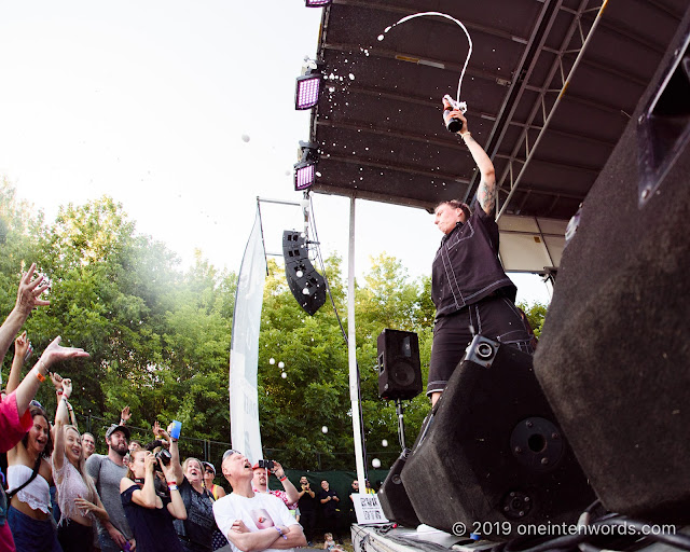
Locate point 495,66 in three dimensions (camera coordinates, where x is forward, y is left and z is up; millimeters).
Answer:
(6402, -1889, 2633)

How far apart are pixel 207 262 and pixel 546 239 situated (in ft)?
43.6

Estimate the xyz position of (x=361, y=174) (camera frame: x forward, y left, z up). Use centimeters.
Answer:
(749, -25, 150)

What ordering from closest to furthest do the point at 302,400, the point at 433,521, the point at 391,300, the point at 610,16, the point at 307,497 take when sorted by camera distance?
1. the point at 433,521
2. the point at 610,16
3. the point at 307,497
4. the point at 302,400
5. the point at 391,300

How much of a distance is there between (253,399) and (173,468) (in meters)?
2.63

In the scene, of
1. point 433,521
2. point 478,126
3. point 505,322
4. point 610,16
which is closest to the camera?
point 433,521

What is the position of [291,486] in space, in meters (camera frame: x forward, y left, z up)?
(4.93, 0.52, -2.04)

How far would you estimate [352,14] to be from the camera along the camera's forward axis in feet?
18.7

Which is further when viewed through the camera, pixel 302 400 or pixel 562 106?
pixel 302 400

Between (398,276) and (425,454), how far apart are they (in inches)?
727

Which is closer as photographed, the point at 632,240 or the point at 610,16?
the point at 632,240

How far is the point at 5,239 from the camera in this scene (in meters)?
15.1

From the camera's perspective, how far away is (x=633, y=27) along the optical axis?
6.07 meters

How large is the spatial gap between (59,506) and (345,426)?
12.4 m

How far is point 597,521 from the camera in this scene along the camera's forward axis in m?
1.12

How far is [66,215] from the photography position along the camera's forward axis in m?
16.9

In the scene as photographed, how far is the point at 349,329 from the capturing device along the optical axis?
709cm

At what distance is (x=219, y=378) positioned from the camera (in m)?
14.5

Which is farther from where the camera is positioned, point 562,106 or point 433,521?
point 562,106

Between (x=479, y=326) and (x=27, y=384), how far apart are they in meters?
1.87

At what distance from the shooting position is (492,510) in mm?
1420

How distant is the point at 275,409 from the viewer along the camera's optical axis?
1423 cm

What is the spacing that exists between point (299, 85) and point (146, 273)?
11899 millimetres
